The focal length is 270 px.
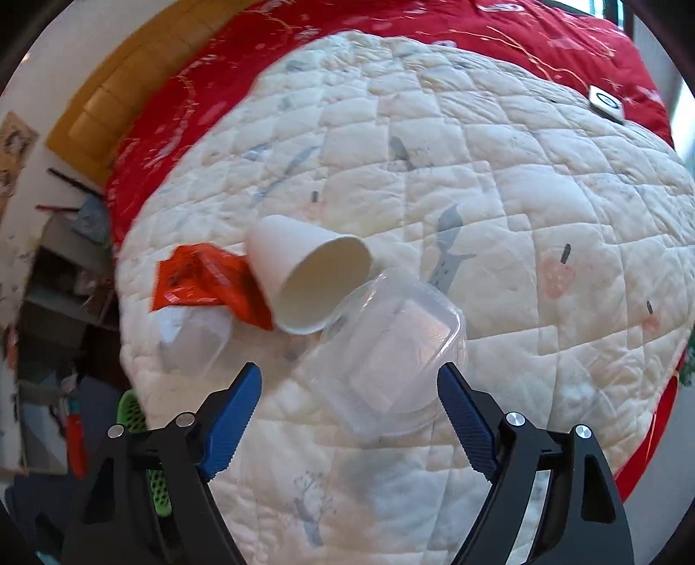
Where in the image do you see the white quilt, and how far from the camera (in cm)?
(478, 174), 18.9 cm

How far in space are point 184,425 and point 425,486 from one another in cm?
13.8

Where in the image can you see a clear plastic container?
(391, 348)

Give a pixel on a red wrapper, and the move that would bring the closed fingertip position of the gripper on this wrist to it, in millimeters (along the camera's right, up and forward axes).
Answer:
(203,278), offset (-103, 49, 43)

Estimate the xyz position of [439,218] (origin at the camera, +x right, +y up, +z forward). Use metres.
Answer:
(0.068, 0.057, 0.182)

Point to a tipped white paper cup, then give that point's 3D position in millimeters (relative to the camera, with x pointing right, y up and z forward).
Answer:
[304, 269], at (-24, 15, 153)

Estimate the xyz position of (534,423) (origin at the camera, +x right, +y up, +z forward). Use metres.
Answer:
(0.111, -0.075, 0.116)

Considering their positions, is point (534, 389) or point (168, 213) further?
point (168, 213)

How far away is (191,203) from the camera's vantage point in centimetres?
32.7

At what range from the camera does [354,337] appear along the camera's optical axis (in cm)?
18.2

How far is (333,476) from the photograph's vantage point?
0.148m

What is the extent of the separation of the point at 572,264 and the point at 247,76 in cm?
83.8

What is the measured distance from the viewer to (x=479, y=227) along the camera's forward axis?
161 millimetres

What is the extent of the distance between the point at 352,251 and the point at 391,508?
0.551 feet

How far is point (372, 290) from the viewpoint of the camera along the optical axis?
18.8cm

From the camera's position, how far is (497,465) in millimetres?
55

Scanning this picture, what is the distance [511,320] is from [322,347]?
0.130 meters

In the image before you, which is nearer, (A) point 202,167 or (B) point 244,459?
(B) point 244,459

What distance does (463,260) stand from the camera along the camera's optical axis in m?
0.157

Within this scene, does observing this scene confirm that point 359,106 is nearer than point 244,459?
No

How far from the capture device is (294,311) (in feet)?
0.546
